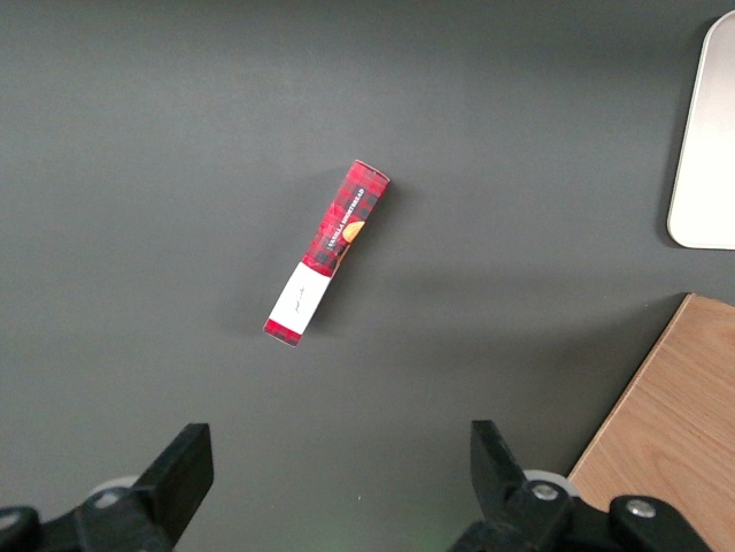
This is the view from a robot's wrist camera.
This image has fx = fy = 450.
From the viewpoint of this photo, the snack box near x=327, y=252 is forty-seven centimetres away.
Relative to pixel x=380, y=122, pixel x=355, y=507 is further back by fourteen centimetres.
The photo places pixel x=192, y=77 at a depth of fifty centimetres.
